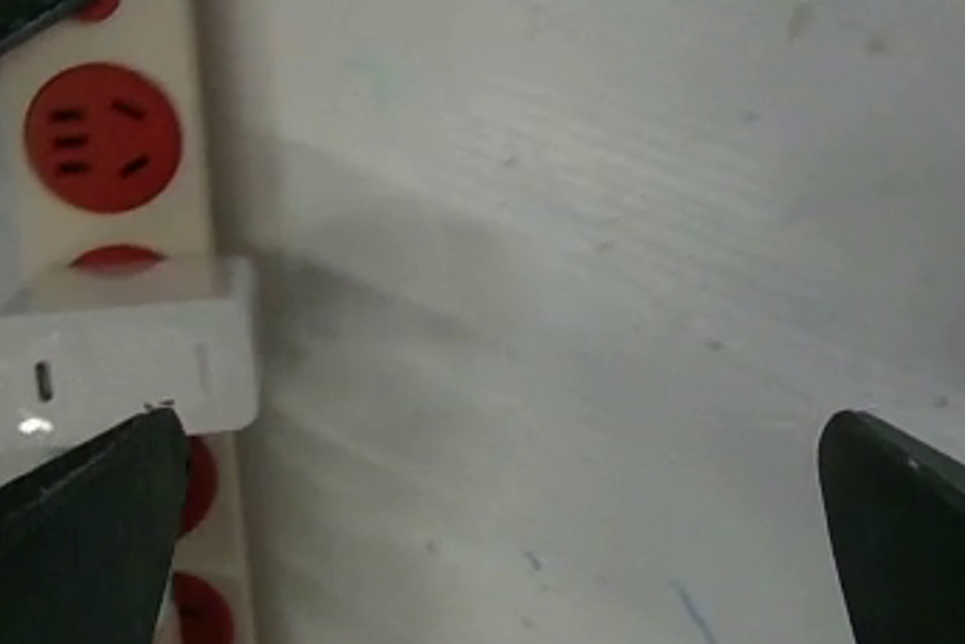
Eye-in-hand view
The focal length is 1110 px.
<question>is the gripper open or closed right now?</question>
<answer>Open, jaws wide apart</answer>
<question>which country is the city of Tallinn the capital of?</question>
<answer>Estonia</answer>
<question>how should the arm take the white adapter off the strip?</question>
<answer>Grip its body and pull straight out</answer>
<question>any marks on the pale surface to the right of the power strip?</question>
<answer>Yes, it has small dark specks, faint streaks and a few bluish pen-like marks.</answer>
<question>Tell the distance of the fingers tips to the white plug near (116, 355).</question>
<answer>11.2 cm</answer>
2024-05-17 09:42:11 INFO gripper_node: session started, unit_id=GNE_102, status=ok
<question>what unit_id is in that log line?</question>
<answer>The unit_id is GNE_102.</answer>
